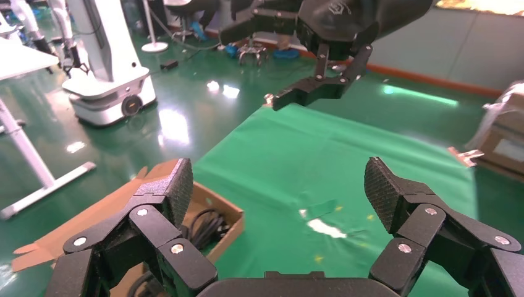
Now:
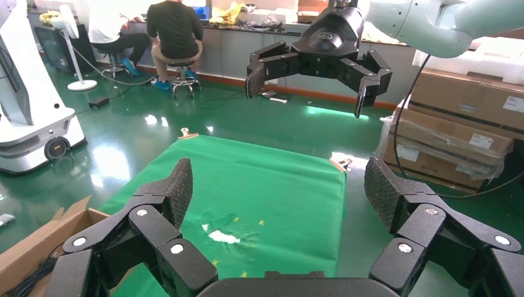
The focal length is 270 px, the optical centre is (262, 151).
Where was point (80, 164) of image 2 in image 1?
[149, 123]
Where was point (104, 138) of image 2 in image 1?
[172, 101]
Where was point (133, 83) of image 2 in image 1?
[201, 48]
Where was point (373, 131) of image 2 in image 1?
[466, 120]
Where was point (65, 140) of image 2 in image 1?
[139, 99]
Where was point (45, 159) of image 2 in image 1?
[121, 115]
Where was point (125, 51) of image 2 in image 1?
[195, 14]
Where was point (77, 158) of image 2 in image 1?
[147, 117]
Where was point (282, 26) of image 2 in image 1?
out of view
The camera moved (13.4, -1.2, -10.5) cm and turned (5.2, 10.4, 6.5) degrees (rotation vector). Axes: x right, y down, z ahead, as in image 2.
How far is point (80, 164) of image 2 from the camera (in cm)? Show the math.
Same point in image 1: (149, 123)
Lens distortion: small
With the camera's turn undone = (149, 123) rotated by (-5.2, -10.4, -6.5) degrees = (85, 163)
Shift in x = 85 − 80 = 5 px, too small to triangulate
Depth by eye ≈ 213.6 cm
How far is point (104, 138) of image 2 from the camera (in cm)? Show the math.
Same point in image 1: (172, 101)
Lens distortion: small
With the camera's turn undone = (172, 101) rotated by (-5.2, -10.4, -6.5) degrees = (111, 137)
Shift in x = 111 − 104 = 7 px, too small to triangulate
Depth by eye ≈ 247.5 cm
